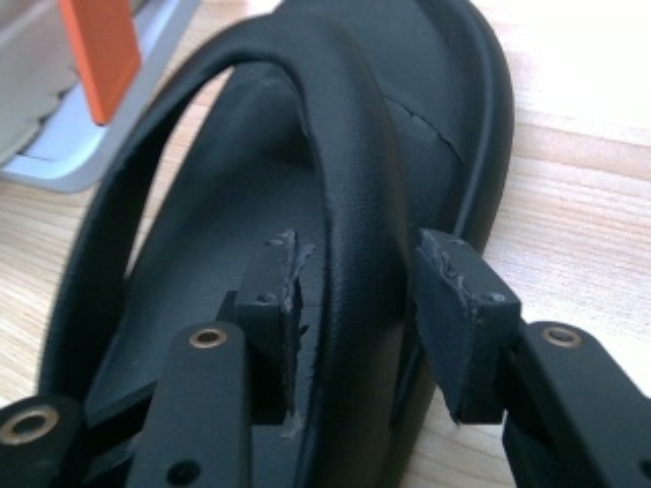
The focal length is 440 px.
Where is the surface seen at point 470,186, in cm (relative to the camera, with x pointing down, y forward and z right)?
(-1.8, 13.5, 4.4)

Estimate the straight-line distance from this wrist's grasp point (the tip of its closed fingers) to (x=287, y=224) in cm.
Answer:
6.0

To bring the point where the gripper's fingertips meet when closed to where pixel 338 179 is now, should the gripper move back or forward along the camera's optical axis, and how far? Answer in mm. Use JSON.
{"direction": "back", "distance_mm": 24}

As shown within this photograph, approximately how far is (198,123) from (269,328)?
0.16m

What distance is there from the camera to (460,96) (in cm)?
16.1

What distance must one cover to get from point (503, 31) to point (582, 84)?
4.0cm

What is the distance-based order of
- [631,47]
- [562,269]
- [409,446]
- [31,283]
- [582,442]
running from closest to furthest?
[582,442] < [409,446] < [562,269] < [631,47] < [31,283]

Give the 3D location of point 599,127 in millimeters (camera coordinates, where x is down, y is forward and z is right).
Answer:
(-41, 156, 97)

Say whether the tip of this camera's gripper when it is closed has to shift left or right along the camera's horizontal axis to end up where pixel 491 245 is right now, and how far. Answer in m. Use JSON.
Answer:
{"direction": "right", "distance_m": 0.048}

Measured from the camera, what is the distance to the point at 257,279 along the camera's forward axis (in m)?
0.08

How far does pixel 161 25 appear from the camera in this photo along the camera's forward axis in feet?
0.72

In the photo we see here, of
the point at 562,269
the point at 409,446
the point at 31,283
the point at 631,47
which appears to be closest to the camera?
the point at 409,446

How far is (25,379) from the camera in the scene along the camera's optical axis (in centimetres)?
17.4

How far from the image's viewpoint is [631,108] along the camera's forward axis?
156 mm

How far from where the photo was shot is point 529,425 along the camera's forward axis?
67mm

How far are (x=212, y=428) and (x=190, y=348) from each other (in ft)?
0.06

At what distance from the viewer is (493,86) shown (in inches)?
5.88

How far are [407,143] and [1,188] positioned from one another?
0.660ft

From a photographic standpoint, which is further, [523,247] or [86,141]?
[86,141]

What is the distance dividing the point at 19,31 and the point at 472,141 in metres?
0.19

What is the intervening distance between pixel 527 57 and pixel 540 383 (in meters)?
0.15

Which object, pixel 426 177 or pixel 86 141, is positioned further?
pixel 86 141

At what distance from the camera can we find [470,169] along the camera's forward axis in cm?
13.8

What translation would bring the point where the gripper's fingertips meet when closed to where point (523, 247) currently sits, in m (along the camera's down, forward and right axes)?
(-0.005, 0.034, 0.058)

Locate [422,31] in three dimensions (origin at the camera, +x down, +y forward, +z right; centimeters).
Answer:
(-8.6, 17.8, 3.9)

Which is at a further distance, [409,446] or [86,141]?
[86,141]

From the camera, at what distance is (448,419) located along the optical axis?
13.2cm
